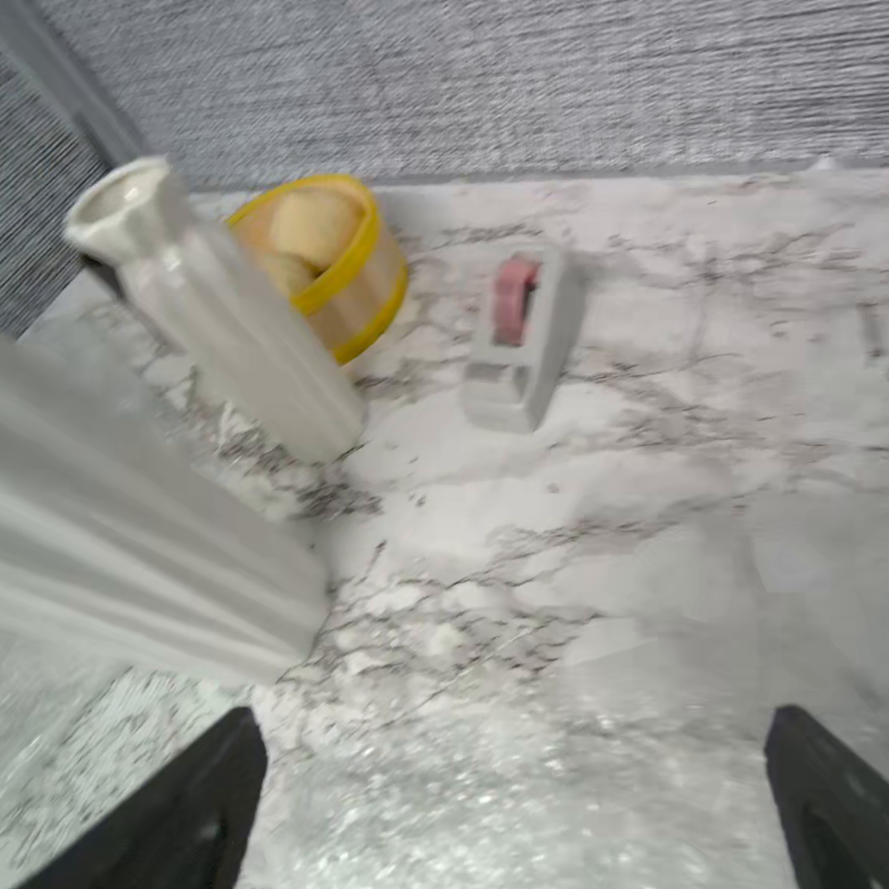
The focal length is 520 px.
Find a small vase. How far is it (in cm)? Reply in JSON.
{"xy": [192, 280], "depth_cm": 24.7}
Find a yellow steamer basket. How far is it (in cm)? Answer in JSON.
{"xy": [352, 300], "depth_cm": 39.1}
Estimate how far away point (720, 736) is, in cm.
22.8
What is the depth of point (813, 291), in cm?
33.8
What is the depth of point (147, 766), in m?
0.292
